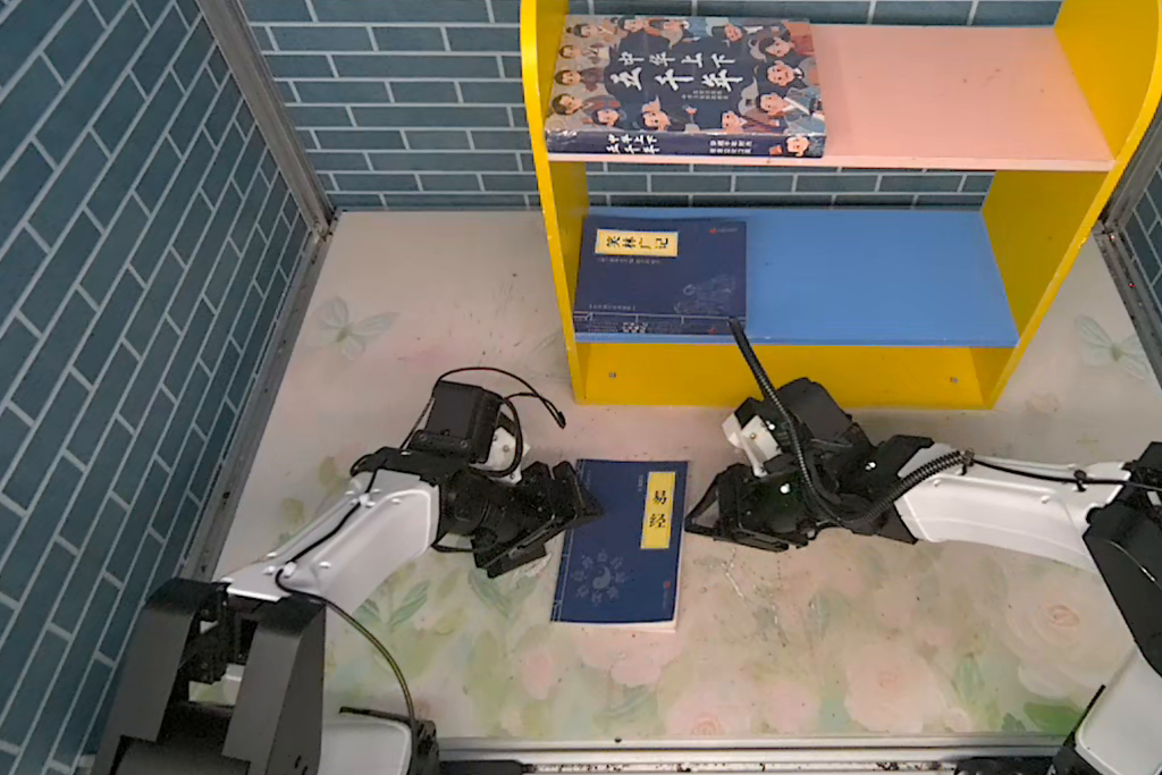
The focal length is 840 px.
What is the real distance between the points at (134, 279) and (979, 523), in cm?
84.8
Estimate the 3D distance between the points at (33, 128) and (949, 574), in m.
0.979
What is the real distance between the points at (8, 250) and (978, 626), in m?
0.963
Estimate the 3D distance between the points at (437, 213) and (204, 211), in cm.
32.8
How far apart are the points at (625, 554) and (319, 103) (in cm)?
73.3
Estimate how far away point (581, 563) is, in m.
0.894
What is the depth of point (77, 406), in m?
0.782
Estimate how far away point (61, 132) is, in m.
0.765
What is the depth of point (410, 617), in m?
0.866
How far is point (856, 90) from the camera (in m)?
0.782
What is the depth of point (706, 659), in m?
0.838
